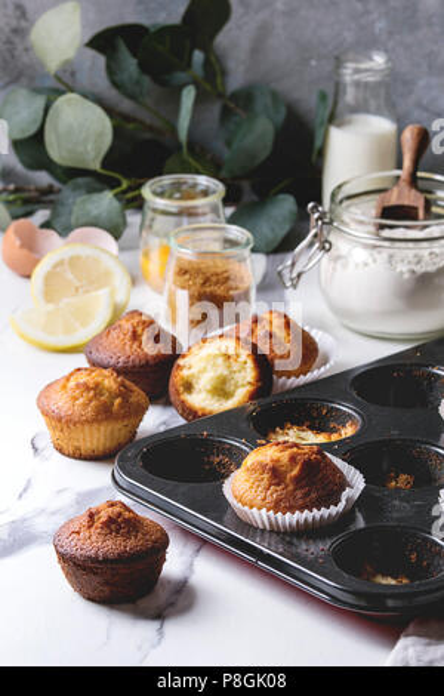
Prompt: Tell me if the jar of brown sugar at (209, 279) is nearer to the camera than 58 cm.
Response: No

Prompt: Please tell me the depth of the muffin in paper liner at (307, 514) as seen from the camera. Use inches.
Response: It's 34.4 in away.

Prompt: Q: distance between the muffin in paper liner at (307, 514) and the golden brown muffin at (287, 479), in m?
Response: I get 0.024 m.

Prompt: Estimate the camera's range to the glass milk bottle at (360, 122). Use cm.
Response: Around 130.5 cm.

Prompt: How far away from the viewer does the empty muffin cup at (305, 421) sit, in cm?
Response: 101.7 cm, roughly.

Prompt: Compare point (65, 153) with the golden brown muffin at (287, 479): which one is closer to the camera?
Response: The closer one is the golden brown muffin at (287, 479).

